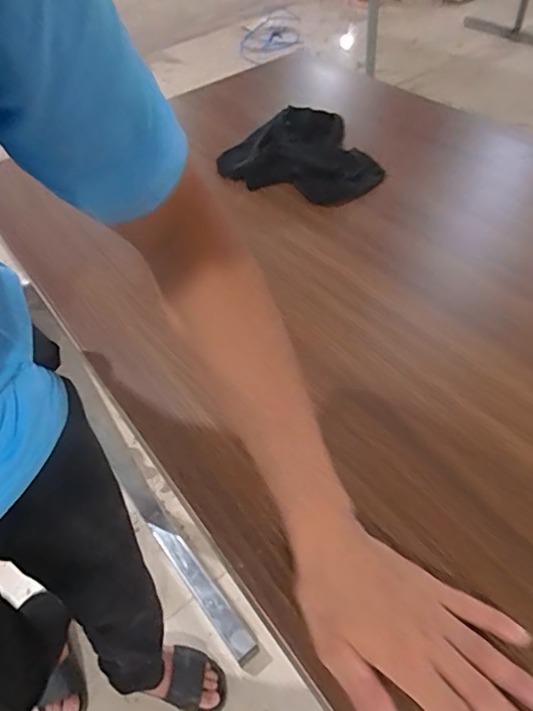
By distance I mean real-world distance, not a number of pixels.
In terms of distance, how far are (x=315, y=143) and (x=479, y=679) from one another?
705mm

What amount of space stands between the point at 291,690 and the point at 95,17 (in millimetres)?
1180

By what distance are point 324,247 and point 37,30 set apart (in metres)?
0.47

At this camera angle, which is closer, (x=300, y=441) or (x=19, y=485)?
(x=300, y=441)

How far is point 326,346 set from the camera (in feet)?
1.82

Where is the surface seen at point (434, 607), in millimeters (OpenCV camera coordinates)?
(115, 172, 353)

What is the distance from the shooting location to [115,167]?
28.8 centimetres

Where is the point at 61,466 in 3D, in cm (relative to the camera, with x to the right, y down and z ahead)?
(-23.5, 12.7, 59.2)

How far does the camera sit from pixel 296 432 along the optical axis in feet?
1.19

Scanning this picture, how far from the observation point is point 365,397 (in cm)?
49.9

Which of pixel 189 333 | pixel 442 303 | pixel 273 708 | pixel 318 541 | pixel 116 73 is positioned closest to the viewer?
pixel 116 73

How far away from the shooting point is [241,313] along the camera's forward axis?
364mm

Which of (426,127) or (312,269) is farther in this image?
(426,127)

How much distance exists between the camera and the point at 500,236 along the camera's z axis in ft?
2.14

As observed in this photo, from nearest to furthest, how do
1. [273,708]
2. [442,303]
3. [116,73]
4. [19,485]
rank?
[116,73], [19,485], [442,303], [273,708]

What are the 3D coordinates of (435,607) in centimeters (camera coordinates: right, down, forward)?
(11.5, 17.2, 35.2)

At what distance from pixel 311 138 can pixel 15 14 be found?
0.64 metres

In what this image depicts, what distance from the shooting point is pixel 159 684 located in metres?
1.06

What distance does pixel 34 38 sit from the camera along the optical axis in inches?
8.90

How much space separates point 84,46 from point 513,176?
0.66m

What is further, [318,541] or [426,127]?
[426,127]

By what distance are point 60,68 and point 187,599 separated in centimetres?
117.6

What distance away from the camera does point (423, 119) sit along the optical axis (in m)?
0.88
